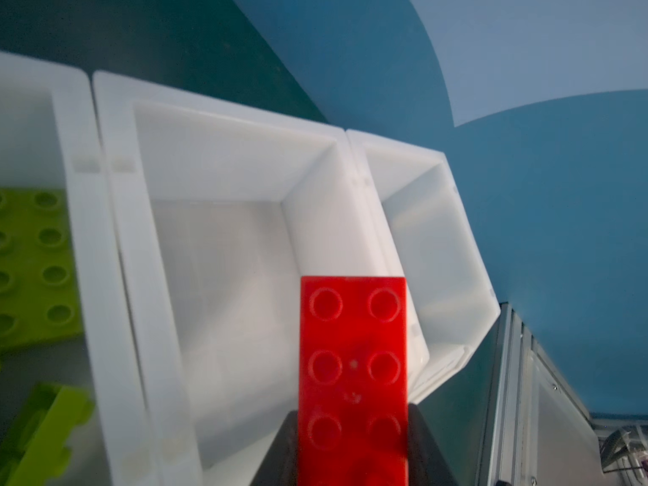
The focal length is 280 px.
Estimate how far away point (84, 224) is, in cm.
8.7
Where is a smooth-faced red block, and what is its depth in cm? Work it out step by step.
Position in the image: (353, 391)
Edge pixels: (299, 381), (406, 382)
Size in the image = sqrt((406 - 299)^2 + (382 - 381)^2) = 107 px
True size: about 3.0 cm
Depth = focal length * true size / size in the image = 280 * 3.0 / 107 = 7.9 cm
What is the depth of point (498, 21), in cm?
23.5
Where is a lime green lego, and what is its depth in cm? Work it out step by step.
Position in the image: (15, 220)
Edge pixels: (11, 188), (32, 345)
Size in the image = sqrt((32 - 11)^2 + (345 - 188)^2) = 158 px
True size: about 6.1 cm
Depth = focal length * true size / size in the image = 280 * 6.1 / 158 = 10.8 cm
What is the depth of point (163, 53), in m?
0.202
